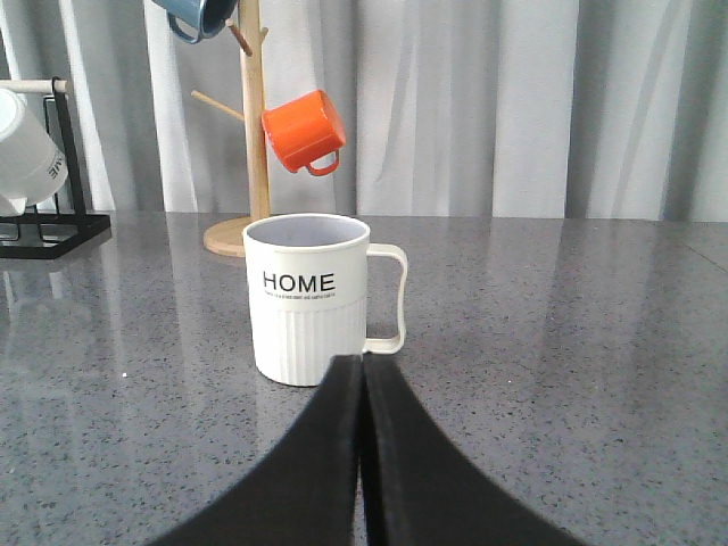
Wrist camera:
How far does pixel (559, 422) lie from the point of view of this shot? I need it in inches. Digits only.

13.0

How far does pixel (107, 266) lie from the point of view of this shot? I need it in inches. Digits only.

22.6

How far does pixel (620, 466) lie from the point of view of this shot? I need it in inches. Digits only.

11.6

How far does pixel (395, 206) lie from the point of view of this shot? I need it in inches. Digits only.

30.1

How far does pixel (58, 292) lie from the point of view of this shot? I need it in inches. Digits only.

20.1

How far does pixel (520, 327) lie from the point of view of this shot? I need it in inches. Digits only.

17.6

